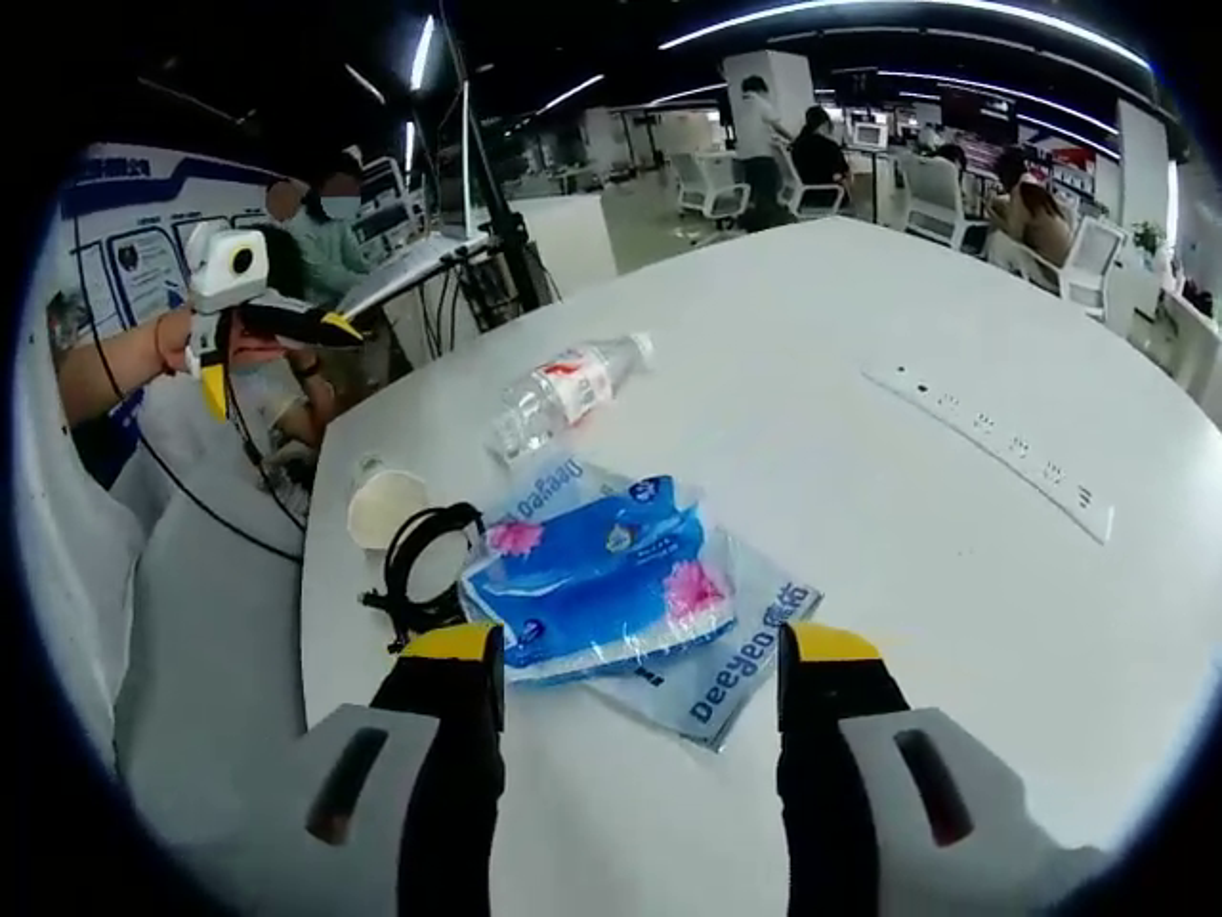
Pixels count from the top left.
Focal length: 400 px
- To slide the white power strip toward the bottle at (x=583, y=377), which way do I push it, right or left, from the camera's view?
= left
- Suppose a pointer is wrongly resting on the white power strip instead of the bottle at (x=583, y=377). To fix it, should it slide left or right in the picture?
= left
